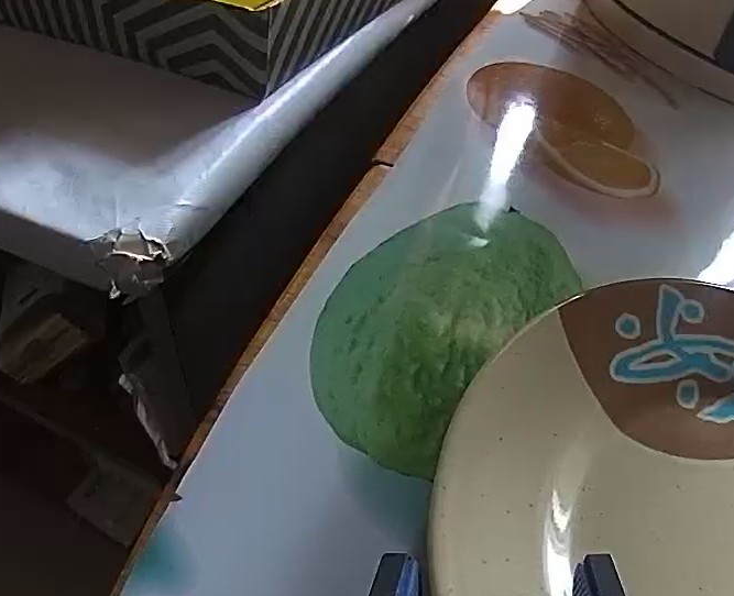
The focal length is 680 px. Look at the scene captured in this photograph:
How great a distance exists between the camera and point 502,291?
180 millimetres

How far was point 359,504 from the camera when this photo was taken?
5.53 inches

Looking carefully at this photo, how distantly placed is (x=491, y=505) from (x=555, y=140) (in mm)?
146

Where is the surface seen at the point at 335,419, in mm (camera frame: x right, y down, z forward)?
(-7, 27, 153)

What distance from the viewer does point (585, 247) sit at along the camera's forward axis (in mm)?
194

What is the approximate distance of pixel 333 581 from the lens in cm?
13.0

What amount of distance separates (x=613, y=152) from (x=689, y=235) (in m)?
0.04

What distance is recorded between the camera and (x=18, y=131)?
8.53 inches

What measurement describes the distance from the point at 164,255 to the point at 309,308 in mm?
52

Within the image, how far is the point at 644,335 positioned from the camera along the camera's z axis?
15.6cm

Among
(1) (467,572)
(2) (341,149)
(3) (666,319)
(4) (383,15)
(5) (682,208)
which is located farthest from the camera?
(4) (383,15)

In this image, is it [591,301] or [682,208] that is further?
[682,208]

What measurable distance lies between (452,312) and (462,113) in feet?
0.29

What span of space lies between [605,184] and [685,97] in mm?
91

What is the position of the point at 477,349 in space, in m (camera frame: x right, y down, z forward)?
(0.027, 0.013, 0.168)

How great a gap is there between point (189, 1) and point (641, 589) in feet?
0.72

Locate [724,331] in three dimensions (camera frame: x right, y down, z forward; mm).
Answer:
(92, 7, 158)

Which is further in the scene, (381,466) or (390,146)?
(390,146)

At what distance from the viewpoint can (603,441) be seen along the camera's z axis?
5.60 inches

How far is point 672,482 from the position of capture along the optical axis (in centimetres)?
13.9

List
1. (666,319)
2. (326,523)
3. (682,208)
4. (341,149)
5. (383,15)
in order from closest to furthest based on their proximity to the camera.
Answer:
(326,523), (666,319), (682,208), (341,149), (383,15)

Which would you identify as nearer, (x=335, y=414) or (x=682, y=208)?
(x=335, y=414)

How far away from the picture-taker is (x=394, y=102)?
0.29 meters
